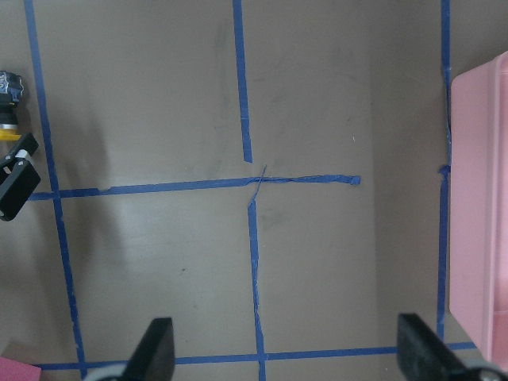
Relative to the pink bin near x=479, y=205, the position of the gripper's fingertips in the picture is lower.
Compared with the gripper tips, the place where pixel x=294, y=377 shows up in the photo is lower.
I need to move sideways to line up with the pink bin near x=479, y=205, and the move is 22.0 cm right.
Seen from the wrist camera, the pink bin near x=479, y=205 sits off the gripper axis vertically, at 2.2 cm up.
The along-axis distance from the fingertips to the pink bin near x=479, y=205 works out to 22.3 cm.
